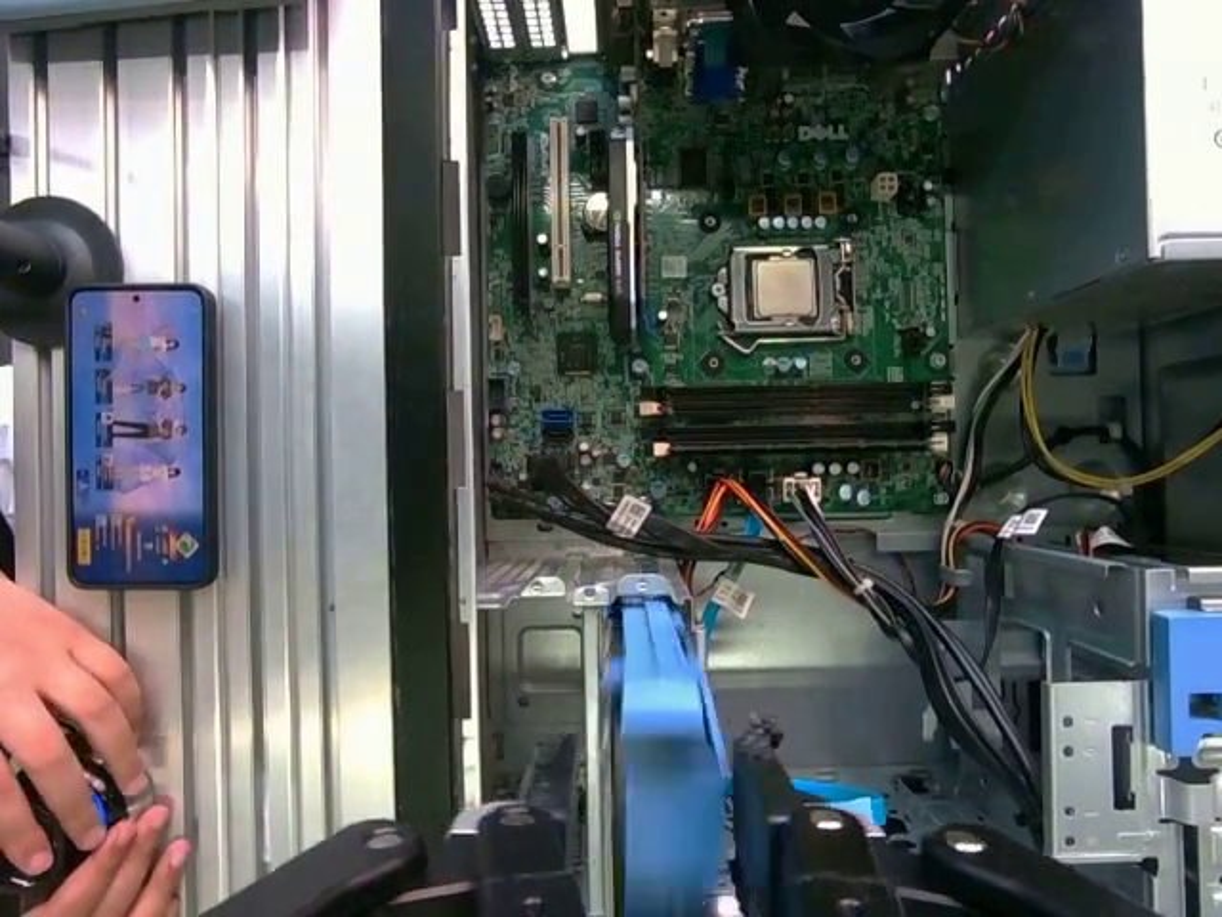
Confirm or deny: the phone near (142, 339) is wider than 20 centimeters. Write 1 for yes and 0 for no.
0
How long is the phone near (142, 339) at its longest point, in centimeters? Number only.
16
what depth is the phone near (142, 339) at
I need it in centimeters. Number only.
41
